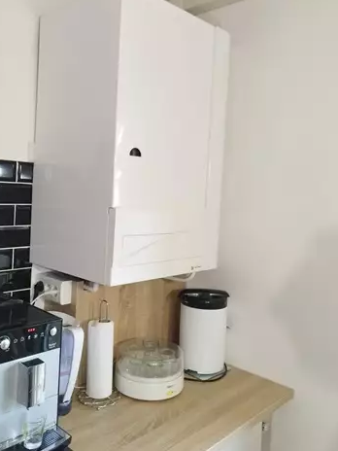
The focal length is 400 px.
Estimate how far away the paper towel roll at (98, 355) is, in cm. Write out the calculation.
Opposite edges: (101, 321), (99, 399)
True size: about 25.4 cm
Apparent size = sqrt((101 - 99)^2 + (399 - 321)^2) = 78 px
Depth = focal length * true size / apparent size = 400 * 25.4 / 78 = 130.3 cm
